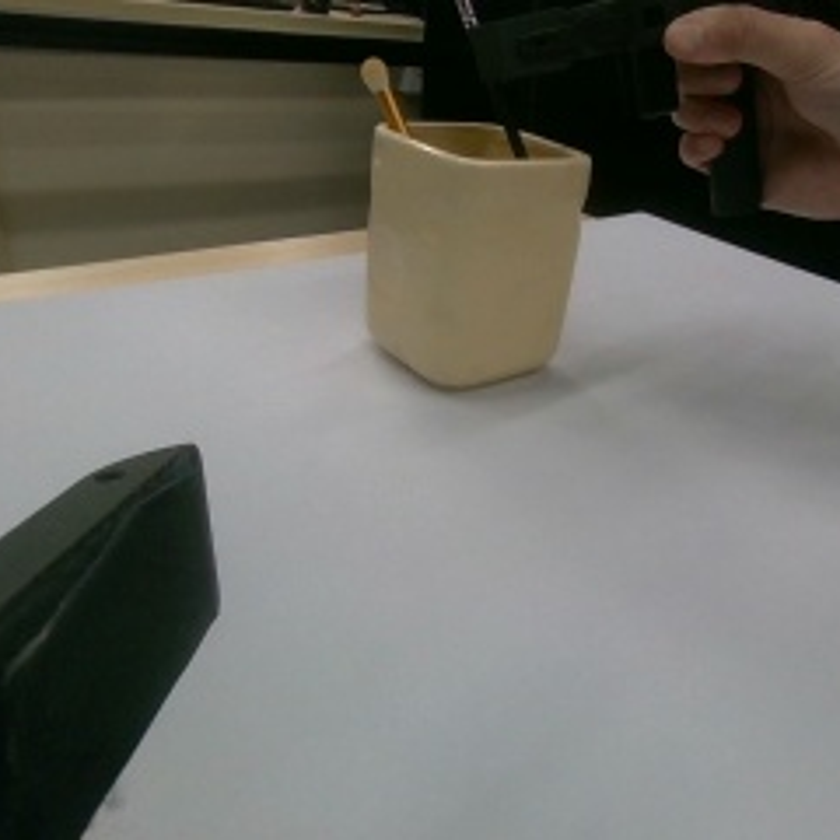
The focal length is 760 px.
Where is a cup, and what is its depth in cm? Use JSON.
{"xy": [470, 250], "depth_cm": 32.7}
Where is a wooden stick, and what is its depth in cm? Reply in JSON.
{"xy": [383, 92], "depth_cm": 35.0}
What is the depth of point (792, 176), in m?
0.355
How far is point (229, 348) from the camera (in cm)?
37.8
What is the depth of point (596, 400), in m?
0.382
